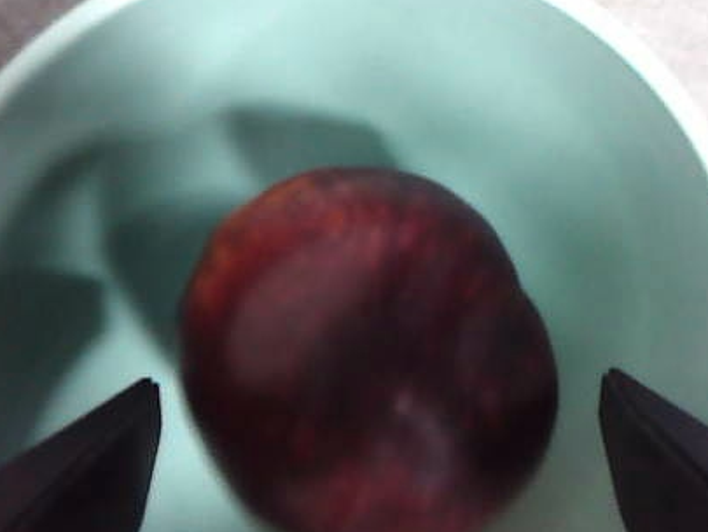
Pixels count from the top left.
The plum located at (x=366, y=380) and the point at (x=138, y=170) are six centimetres apart.
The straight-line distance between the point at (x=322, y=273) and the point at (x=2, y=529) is five centimetres.
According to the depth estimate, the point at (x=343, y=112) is fifteen centimetres from the camera.
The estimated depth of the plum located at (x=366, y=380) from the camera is eleven centimetres.
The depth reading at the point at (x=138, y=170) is fourteen centimetres.
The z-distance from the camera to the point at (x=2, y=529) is eight centimetres.
